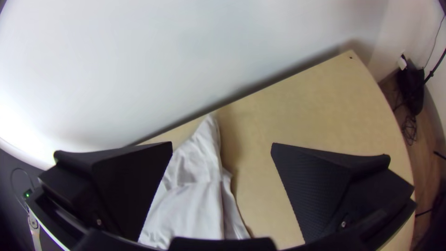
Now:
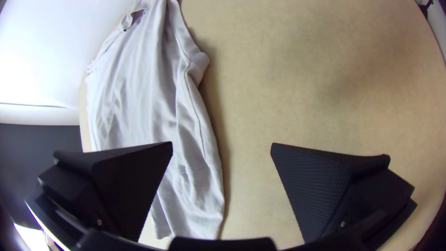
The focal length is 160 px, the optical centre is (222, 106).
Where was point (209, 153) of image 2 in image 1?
out of view
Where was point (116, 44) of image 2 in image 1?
hidden
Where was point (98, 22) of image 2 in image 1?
[117, 136]
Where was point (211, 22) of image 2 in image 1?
[265, 228]
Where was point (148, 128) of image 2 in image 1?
out of view
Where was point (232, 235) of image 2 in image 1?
out of view
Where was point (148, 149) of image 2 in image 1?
on the gripper
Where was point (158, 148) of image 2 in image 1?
on the gripper
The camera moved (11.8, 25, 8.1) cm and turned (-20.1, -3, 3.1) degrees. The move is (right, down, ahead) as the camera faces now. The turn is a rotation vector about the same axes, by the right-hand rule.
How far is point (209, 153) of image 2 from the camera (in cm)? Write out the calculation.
In image 1: out of view, so can't triangulate
Depth ≈ 18.3 cm
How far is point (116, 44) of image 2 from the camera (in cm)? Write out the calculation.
In image 1: hidden, so can't triangulate
Depth ≈ 35.7 cm
